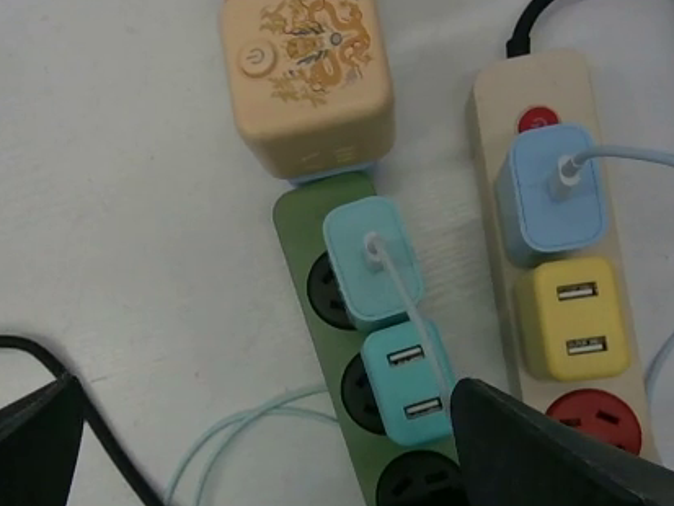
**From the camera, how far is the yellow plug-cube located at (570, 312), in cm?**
Around 20.8 cm.

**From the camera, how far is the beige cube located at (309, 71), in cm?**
Around 22.1 cm.

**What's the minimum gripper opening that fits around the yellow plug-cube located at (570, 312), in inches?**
Somewhere near 1.3 in.

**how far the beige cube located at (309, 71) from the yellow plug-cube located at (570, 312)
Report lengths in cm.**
My estimate is 11.9 cm.

